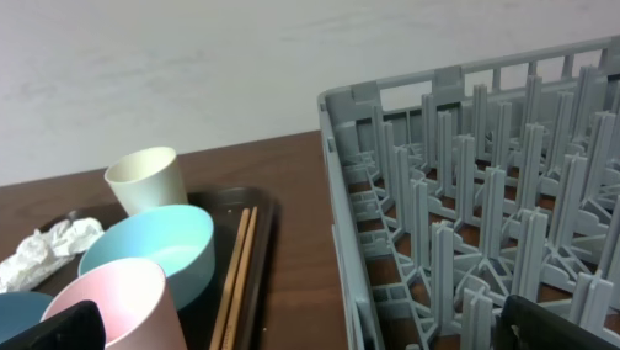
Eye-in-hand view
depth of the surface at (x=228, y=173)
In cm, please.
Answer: I'd say 54.3 cm.
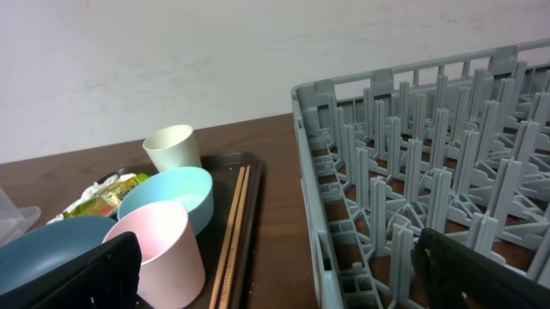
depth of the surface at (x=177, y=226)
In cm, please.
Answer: I'd say 26.0 cm.
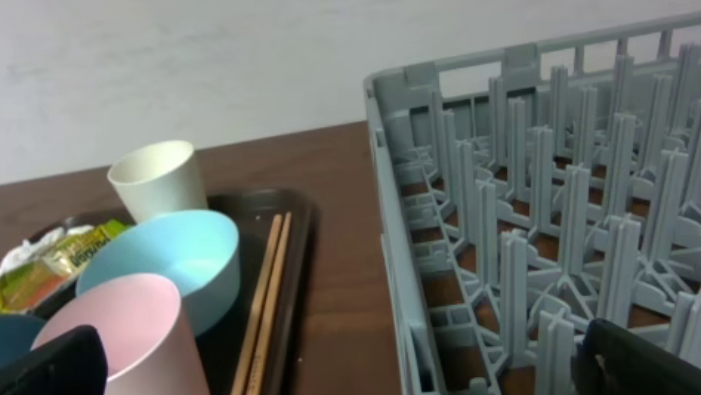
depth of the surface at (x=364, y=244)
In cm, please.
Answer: I'd say 39.4 cm.
